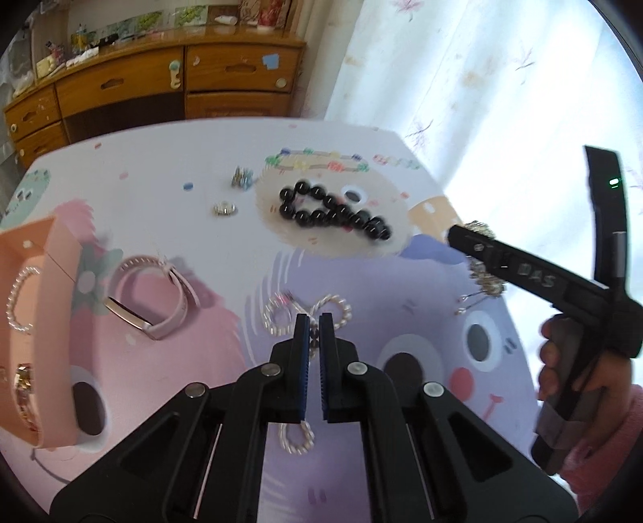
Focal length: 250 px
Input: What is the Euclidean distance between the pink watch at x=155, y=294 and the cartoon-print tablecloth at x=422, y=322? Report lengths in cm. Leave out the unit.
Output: 22.7
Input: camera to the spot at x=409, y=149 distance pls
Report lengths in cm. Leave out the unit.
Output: 38.3
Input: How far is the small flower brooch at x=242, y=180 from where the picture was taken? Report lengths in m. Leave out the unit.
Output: 0.230
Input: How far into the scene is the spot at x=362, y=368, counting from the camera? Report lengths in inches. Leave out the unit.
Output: 2.9
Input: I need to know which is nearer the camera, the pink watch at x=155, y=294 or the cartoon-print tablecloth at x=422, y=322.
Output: pink watch
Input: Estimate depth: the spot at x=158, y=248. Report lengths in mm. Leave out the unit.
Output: 180
